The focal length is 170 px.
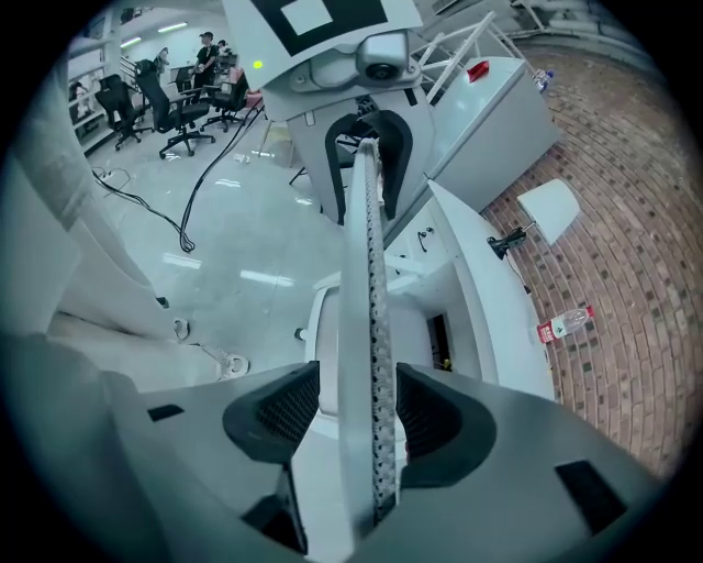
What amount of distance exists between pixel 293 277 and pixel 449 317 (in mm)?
972

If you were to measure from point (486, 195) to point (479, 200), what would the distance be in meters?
0.06

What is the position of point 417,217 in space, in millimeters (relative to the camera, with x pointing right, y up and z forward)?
(295, 310, 718)

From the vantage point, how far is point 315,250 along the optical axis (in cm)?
110.4

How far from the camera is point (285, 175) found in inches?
52.86

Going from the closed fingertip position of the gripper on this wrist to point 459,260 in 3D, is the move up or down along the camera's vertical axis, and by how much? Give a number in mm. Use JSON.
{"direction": "up", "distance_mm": 128}

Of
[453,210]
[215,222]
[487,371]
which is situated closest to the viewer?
[487,371]

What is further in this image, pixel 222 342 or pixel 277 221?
pixel 277 221

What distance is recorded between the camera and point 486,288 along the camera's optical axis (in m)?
0.38

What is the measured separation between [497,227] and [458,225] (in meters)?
0.78

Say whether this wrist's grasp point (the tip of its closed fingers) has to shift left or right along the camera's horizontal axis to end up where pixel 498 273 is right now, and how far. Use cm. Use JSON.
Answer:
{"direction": "right", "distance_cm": 50.5}

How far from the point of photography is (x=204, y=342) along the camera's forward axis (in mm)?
610

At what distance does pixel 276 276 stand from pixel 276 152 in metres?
1.61

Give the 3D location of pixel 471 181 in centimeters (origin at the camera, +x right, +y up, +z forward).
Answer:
(71.5, 62.1, 79.5)

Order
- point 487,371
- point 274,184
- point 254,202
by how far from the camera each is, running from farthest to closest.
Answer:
point 274,184 → point 254,202 → point 487,371

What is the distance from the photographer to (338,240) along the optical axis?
1.23 m

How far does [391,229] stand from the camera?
46.55 inches

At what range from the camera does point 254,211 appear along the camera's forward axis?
3.398ft

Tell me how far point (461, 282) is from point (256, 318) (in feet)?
3.00

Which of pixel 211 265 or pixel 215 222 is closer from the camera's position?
pixel 211 265

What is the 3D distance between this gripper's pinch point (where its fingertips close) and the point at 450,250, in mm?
559

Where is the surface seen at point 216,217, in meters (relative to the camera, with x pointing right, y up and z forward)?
(-0.948, 0.454, 0.895)

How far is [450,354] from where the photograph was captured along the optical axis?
1.05 meters

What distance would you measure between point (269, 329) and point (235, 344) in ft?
0.61

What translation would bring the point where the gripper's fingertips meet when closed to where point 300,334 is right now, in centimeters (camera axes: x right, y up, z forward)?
(-26.4, -20.3, 67.1)

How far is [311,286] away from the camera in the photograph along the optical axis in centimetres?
97.5

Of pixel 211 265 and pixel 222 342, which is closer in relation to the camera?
pixel 222 342
